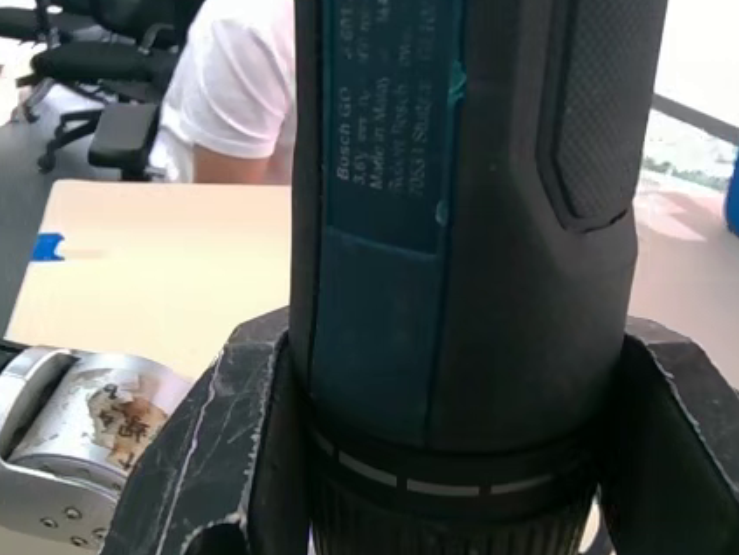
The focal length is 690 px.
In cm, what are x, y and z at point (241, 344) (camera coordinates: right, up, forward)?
(-1.4, -0.7, 7.9)

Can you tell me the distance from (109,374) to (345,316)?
0.190 m

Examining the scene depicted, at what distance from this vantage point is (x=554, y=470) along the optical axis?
0.073m

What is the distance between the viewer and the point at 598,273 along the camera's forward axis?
65 millimetres

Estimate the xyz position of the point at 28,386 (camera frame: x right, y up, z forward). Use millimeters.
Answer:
(-111, -36, 231)

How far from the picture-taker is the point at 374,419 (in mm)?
71

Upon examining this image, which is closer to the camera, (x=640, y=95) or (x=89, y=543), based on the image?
(x=640, y=95)

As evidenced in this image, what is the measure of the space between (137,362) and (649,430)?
0.666 ft

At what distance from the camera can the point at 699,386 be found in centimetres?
6.8

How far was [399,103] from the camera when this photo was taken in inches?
2.29

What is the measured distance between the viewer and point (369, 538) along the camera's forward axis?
0.079 meters

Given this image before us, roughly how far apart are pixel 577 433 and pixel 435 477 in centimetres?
1.6

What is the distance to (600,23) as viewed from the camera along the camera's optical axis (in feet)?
0.183

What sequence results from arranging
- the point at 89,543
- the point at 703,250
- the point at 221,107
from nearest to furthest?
1. the point at 89,543
2. the point at 703,250
3. the point at 221,107

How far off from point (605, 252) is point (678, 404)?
0.65 inches

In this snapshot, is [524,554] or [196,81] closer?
[524,554]

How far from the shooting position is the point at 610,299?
0.223 feet

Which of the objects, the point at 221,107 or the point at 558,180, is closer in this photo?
the point at 558,180

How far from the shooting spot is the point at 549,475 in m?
0.073

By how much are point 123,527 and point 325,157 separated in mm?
37

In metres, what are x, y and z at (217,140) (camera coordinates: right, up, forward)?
(-0.188, 0.171, 0.857)

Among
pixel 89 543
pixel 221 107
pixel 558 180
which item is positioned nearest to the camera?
pixel 558 180
